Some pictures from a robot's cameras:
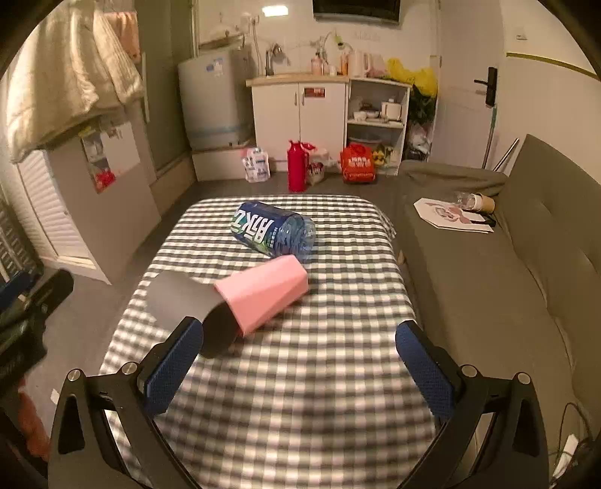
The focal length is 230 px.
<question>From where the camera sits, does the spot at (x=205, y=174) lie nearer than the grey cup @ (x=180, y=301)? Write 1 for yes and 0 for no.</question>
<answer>0</answer>
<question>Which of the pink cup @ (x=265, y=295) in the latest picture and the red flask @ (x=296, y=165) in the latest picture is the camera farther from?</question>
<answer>The red flask.</answer>
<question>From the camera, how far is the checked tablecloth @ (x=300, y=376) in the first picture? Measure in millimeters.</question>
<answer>About 213 millimetres.</answer>
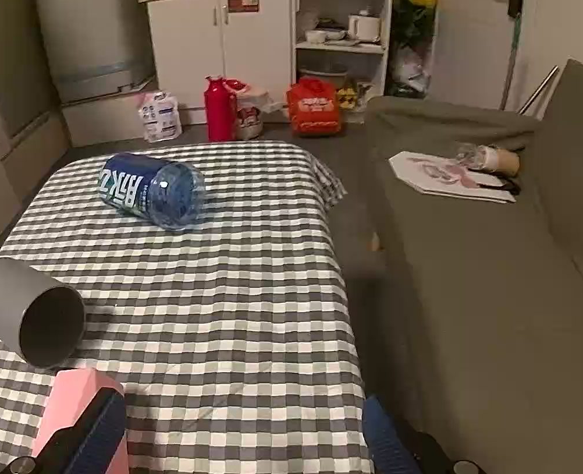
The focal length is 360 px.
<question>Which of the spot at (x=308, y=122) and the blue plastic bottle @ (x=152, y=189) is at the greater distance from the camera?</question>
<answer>The spot at (x=308, y=122).</answer>
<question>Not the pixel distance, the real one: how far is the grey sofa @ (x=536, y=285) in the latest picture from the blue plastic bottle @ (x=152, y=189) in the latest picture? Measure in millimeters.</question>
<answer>About 732 millimetres.</answer>
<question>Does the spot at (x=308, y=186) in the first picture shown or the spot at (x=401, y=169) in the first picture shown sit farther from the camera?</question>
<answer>The spot at (x=308, y=186) in the first picture shown.</answer>
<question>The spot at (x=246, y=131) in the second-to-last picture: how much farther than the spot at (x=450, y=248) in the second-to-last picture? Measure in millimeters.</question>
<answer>About 1021 millimetres.</answer>
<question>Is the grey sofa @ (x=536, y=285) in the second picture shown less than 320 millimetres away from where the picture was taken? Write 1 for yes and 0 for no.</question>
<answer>0</answer>
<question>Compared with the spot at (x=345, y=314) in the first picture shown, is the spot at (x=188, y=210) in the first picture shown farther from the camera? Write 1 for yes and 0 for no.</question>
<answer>1</answer>
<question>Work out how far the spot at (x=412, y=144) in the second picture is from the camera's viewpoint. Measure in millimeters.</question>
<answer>About 990 millimetres.</answer>
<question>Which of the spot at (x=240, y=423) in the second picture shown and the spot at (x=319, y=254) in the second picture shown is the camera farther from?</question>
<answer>The spot at (x=319, y=254) in the second picture shown.</answer>
